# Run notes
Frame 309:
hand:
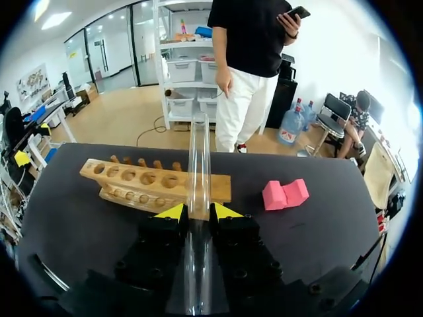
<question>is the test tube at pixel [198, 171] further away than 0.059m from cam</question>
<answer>Yes</answer>
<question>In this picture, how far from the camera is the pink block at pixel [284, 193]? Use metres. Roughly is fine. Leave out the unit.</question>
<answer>0.22</answer>
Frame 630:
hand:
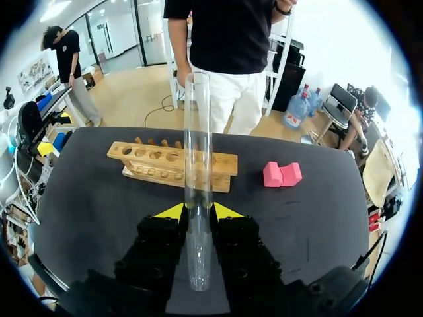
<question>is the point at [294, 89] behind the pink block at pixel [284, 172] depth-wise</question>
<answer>Yes</answer>
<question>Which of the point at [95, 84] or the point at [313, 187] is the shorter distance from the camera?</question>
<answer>point at [313, 187]</answer>
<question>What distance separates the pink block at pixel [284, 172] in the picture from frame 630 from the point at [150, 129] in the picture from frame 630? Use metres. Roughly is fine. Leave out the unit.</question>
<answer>0.36</answer>
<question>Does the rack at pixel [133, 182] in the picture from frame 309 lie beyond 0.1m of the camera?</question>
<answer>Yes</answer>
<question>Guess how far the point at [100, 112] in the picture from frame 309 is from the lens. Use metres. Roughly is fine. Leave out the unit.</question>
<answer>2.13</answer>
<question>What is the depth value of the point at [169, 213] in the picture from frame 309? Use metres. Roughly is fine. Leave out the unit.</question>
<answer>0.09</answer>
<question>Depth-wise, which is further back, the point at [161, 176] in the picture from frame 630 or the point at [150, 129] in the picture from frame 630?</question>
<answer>point at [150, 129] in the picture from frame 630</answer>
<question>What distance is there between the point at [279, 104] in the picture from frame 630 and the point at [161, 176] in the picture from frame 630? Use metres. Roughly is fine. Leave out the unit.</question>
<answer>1.80</answer>
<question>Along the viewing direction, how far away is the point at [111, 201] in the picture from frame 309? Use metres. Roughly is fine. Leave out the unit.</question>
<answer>0.22</answer>
